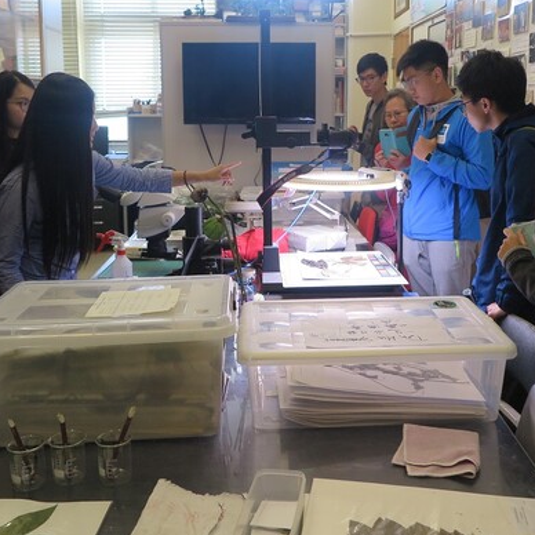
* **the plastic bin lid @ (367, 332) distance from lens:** 1.38 m
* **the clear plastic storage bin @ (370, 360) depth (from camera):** 1.29 m
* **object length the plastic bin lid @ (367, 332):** 0.49 m
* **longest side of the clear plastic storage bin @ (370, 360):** 0.50 m
